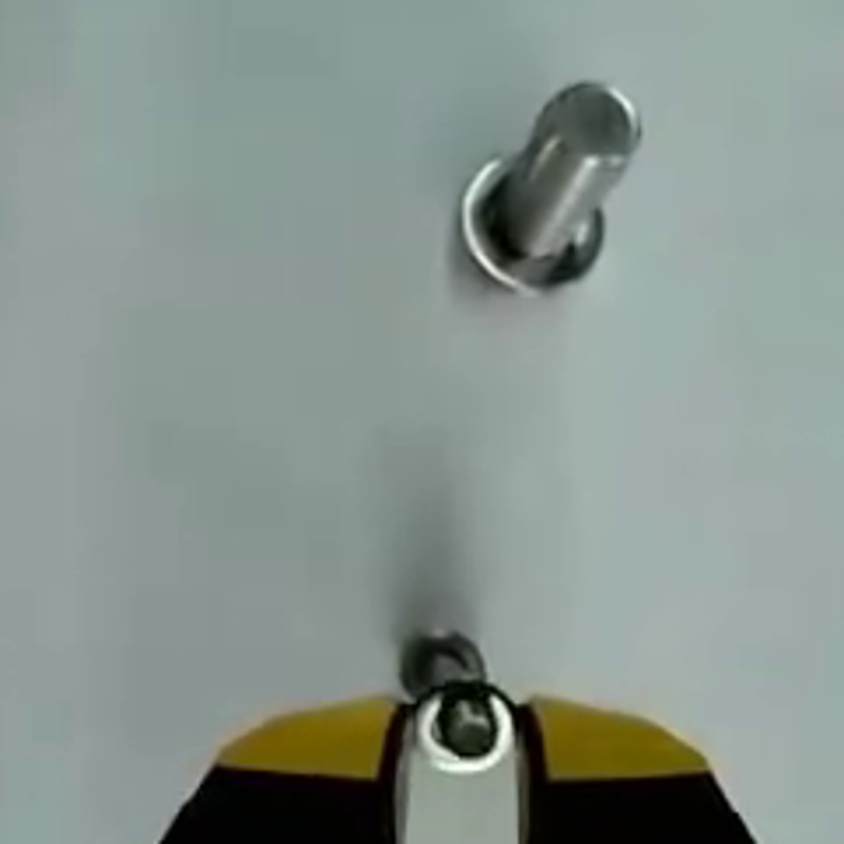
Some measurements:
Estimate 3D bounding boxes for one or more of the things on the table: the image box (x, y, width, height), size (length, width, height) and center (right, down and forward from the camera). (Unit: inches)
silver metal bolt: [462, 84, 179, 210]; [1.3, 0.9, 2.6]; [1.0, -1.8, 6.1] in

